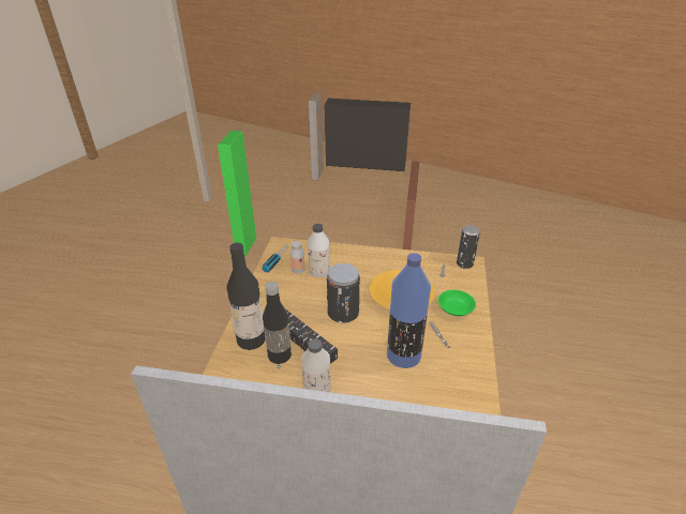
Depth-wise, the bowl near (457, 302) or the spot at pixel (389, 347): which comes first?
the spot at pixel (389, 347)

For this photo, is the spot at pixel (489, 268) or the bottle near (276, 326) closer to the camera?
the bottle near (276, 326)

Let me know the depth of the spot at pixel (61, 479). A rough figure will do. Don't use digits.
one hundred seventy-seven centimetres

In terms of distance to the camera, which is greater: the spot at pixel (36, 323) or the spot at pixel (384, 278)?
the spot at pixel (36, 323)

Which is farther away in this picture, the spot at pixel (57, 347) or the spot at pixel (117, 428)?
the spot at pixel (57, 347)

